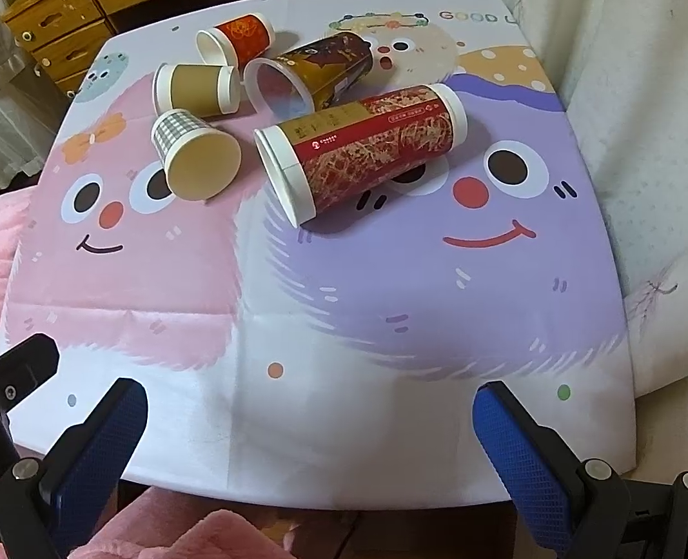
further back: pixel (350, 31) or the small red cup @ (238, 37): pixel (350, 31)
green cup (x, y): No green cup in view.
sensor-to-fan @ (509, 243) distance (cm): Not in this picture.
